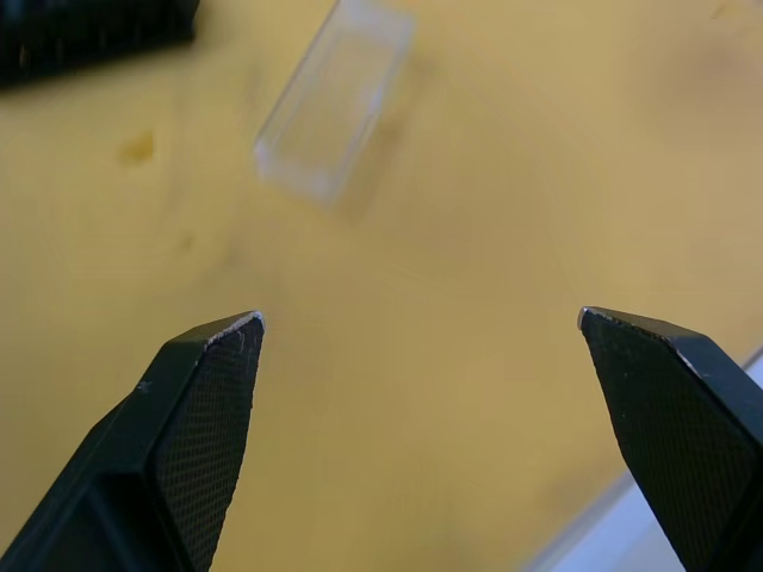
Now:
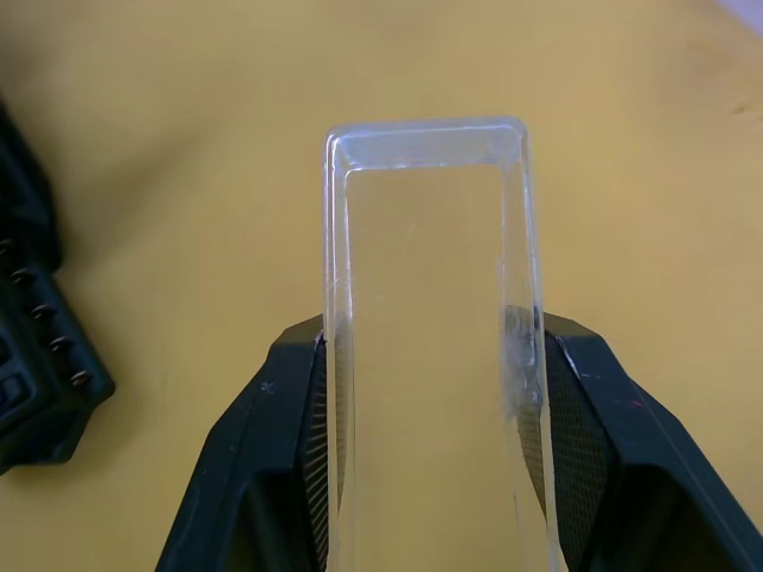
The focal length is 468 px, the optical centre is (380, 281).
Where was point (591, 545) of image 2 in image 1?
on the gripper
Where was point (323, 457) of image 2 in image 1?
on the gripper
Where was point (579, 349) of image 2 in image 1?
on the gripper
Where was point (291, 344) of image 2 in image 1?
on the gripper
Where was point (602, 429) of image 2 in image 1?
on the gripper
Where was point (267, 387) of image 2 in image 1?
on the gripper
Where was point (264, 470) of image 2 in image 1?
on the gripper
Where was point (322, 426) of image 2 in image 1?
on the gripper
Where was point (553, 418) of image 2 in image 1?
on the gripper
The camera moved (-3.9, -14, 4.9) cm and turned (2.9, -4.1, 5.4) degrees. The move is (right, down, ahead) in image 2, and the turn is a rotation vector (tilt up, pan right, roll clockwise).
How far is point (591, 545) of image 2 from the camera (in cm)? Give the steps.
In image 1: it moves with the camera, so can't triangulate
Estimated depth: about 6.3 cm
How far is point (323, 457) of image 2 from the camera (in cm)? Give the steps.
In image 1: it moves with the camera, so can't triangulate
Estimated depth: about 7.0 cm
